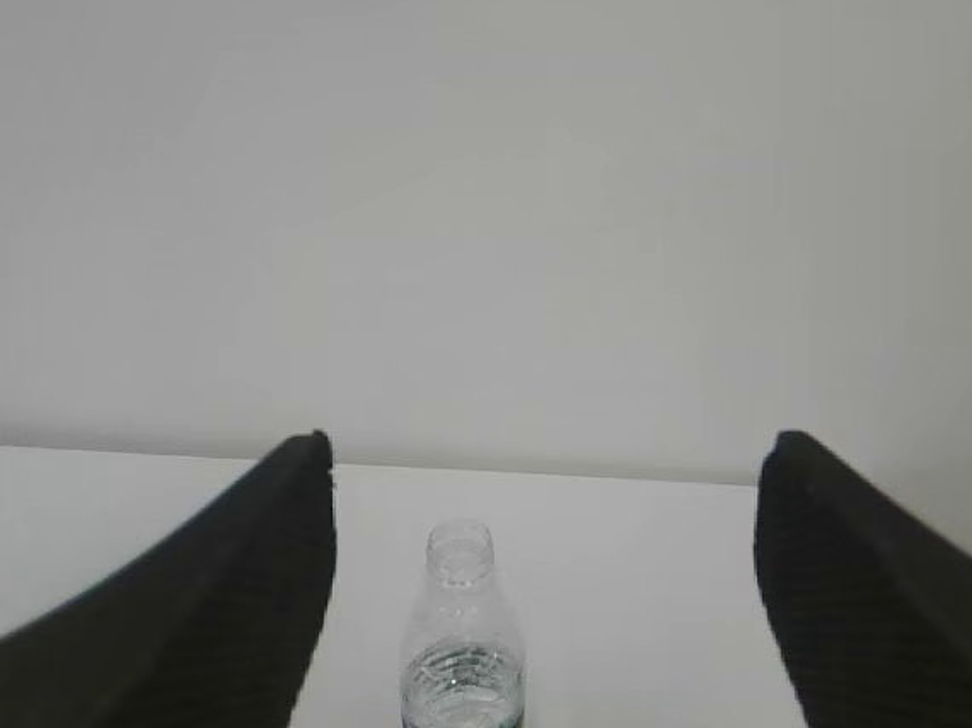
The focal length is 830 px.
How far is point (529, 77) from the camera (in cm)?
54.4
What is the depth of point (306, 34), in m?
0.539
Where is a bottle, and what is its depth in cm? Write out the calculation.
Location: (464, 655)
Opposite edges: (408, 624), (515, 624)
Size in the image = 515 − 408 = 107 px
True size ≈ 4.9 cm
Depth = focal length × true size / size in the image = 830 × 4.9 / 107 = 38.0 cm
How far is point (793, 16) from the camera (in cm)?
51.8
